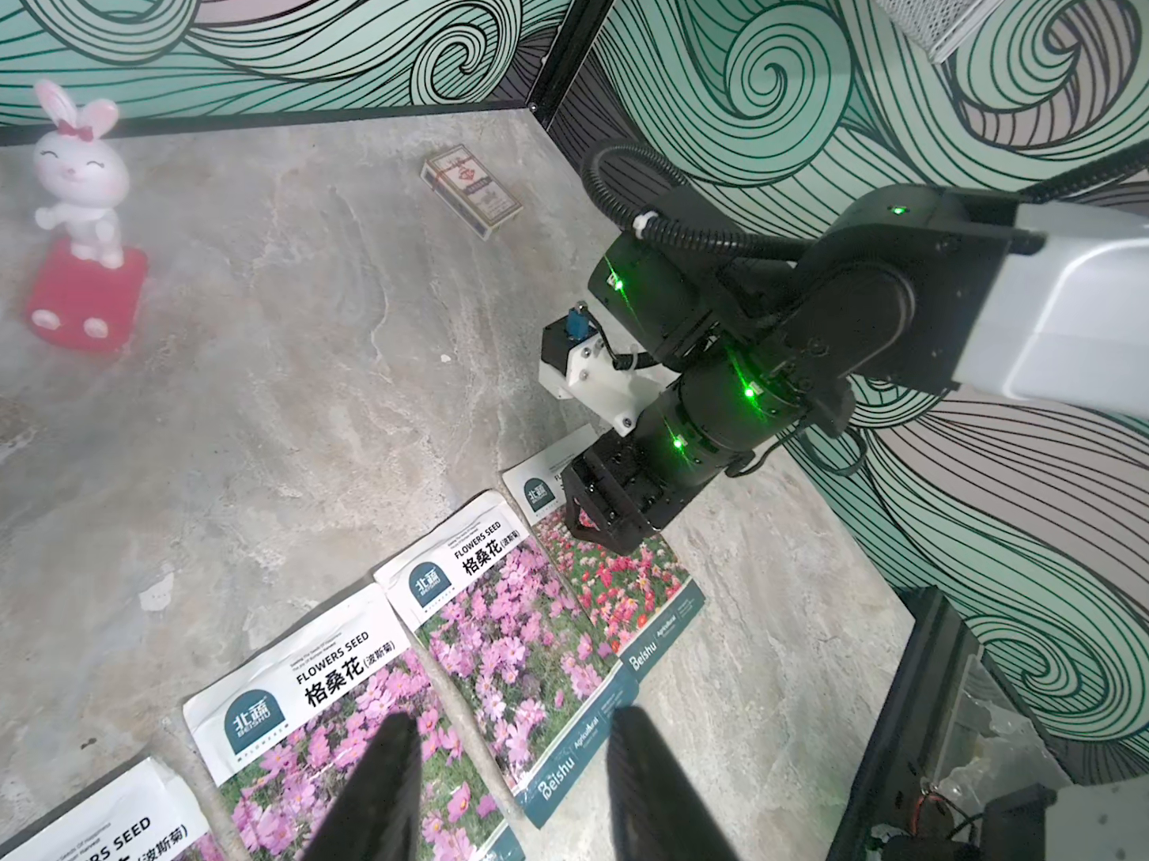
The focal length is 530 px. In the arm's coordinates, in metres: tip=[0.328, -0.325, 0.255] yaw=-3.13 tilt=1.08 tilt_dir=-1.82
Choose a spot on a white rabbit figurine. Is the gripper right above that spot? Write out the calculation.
White rabbit figurine: at (82, 186)
Spot straight below the gripper: (322, 759)
Offset right in the image ~ -0.180 m
Offset up in the image ~ 0.250 m
Image right, in the arm's axes = (cos(yaw), sin(yaw)) = (cos(-3.13), sin(-3.13)) = (-1.000, -0.012)
Image up, in the arm's axes = (-sin(yaw), cos(yaw)) = (0.012, -1.000)
Move = offset right * image right + offset up * image up = -0.180 * (-1.000, -0.012) + 0.250 * (0.012, -1.000) = (0.183, -0.248) m
New position = tip + move = (0.328, -0.325) + (0.183, -0.248) = (0.511, -0.573) m
Distance to move = sqrt(0.183**2 + (-0.248)**2) = 0.308 m
Lined up (within 0.02 m)? 0.308 >= 0.02, so no
